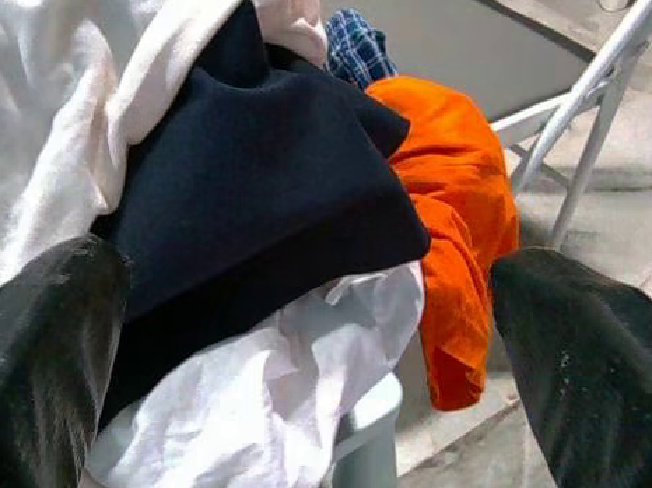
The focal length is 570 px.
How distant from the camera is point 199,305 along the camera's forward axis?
0.21 meters

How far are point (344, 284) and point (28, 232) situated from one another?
12.8cm

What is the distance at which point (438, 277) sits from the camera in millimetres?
275

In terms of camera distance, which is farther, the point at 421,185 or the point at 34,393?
the point at 421,185

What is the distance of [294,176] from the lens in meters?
0.21

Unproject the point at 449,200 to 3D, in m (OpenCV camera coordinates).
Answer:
(0.065, -0.023, 0.303)

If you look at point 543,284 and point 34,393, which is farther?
point 543,284

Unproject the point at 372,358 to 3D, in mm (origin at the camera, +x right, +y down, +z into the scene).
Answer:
(20, 50, 246)

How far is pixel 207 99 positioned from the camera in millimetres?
192

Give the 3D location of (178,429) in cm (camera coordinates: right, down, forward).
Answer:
(-5.3, 6.6, 19.6)

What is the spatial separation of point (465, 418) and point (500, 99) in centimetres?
47.2

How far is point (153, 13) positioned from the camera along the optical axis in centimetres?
18.8

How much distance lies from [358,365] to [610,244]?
40.17 inches

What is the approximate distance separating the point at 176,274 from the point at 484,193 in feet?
0.61

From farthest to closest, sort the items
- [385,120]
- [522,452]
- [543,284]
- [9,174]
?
[522,452], [385,120], [9,174], [543,284]

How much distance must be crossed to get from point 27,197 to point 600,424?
6.77 inches

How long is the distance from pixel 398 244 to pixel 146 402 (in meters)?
0.12

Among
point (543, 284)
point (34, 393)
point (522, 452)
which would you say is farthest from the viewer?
point (522, 452)

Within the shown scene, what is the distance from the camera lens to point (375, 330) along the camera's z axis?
0.815 feet

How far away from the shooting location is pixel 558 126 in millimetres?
695

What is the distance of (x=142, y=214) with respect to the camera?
188 mm

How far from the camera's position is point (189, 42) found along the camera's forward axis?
0.605ft
